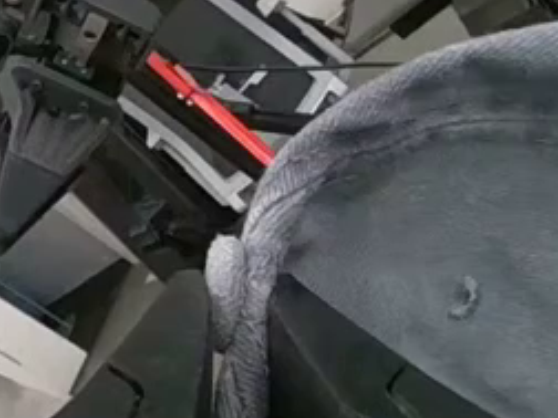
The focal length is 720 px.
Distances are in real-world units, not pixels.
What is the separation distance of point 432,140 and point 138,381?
77mm

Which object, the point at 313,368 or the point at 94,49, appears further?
the point at 94,49

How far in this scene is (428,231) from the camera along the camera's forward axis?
0.444ft

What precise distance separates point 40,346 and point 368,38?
3837 mm

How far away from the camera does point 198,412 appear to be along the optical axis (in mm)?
68

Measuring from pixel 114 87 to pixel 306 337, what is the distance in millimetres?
287

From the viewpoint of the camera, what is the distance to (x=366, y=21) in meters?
1.148

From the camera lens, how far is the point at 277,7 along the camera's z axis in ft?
7.821

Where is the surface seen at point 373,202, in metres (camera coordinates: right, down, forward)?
(0.016, -0.001, 0.130)

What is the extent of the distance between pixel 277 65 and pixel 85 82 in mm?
2019

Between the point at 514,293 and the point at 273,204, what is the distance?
5.6cm

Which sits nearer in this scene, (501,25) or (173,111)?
(501,25)

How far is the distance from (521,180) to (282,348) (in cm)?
7.2

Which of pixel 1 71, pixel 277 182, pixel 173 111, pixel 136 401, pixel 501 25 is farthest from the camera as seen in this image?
pixel 173 111

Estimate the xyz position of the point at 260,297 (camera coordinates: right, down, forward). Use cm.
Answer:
(-0.3, 1.2, 9.8)

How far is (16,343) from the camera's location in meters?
4.305

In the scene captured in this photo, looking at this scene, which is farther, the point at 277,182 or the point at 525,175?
the point at 525,175

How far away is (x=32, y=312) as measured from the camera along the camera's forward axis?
16.257ft

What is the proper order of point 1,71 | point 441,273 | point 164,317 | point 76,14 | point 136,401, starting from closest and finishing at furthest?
point 136,401, point 164,317, point 441,273, point 76,14, point 1,71

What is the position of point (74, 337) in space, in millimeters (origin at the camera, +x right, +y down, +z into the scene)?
(-1426, 894, 4863)

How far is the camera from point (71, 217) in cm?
475.4

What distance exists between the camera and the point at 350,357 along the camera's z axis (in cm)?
7.8

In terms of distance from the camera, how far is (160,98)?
838 millimetres
